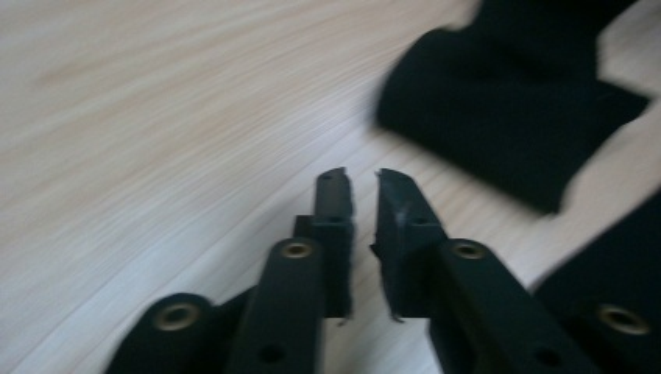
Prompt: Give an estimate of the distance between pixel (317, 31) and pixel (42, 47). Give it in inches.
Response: 4.9in

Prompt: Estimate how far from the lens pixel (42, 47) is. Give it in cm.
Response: 14.9cm

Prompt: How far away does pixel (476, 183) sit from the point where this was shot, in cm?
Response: 14.2cm

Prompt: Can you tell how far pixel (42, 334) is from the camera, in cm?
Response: 10.1cm

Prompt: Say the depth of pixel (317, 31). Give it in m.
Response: 0.173m

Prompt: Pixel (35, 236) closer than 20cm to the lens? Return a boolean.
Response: true

